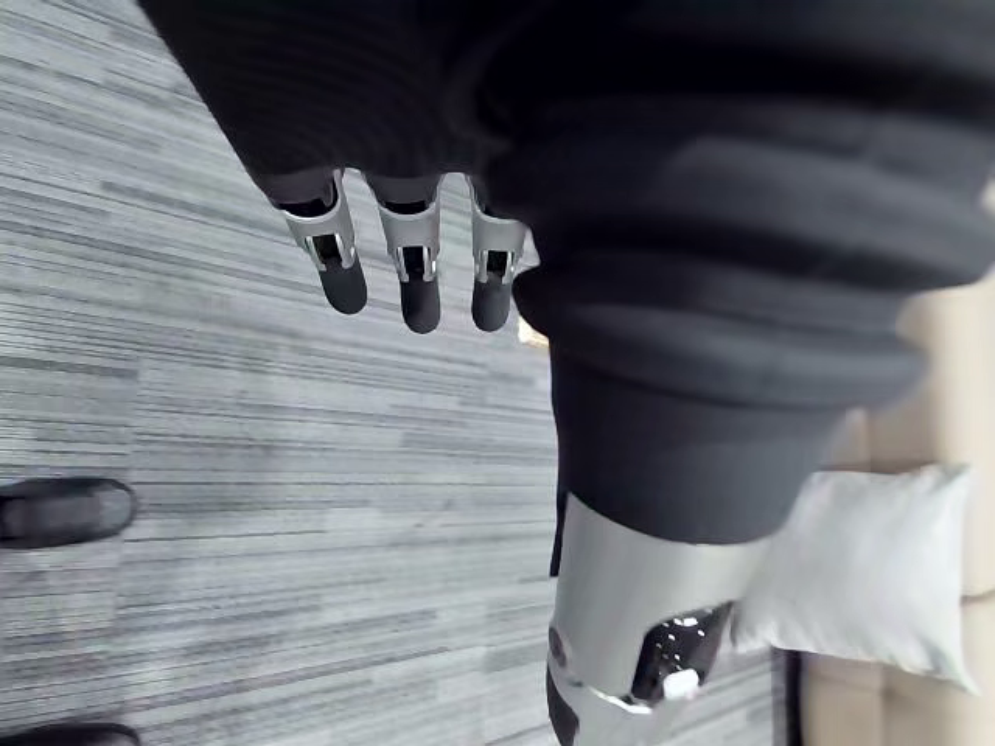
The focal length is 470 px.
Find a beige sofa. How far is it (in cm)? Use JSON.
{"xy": [952, 389], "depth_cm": 98.3}
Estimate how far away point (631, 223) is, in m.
0.05
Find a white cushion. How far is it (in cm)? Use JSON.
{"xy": [863, 566], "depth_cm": 93.3}
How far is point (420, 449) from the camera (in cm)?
67.7
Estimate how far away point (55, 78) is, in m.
0.51
